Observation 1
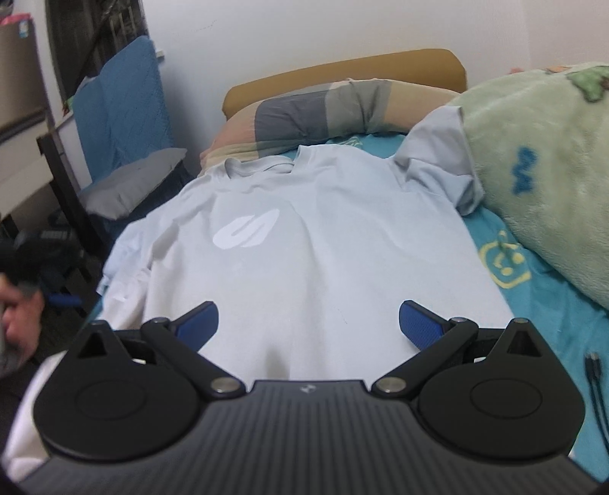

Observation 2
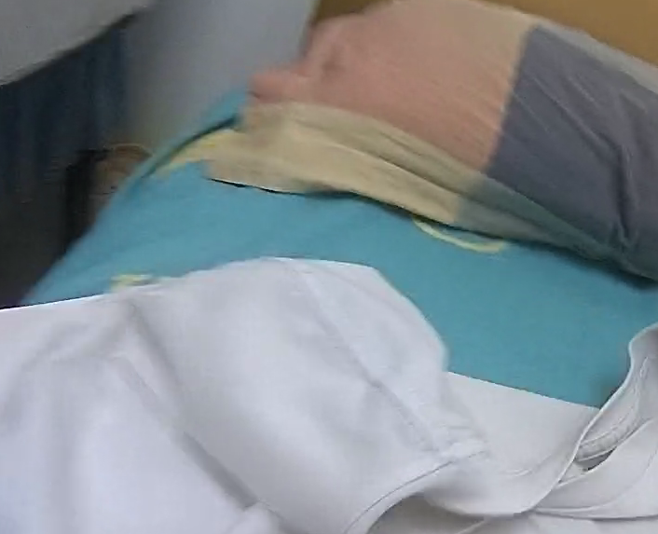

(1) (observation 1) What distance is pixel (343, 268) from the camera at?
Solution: Roughly 24.6 cm.
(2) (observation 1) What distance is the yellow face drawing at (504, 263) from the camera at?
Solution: Roughly 22.1 cm.
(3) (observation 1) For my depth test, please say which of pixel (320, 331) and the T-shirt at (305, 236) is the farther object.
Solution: The T-shirt at (305, 236).
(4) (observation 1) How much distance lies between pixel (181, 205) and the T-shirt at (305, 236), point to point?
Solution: Roughly 26.9 cm.
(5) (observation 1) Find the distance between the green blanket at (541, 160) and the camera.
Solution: Roughly 19.7 cm.
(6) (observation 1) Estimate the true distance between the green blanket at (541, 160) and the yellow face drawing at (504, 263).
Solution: Roughly 10.9 cm.
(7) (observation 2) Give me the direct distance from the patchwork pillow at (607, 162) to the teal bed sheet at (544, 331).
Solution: Roughly 8.8 cm.
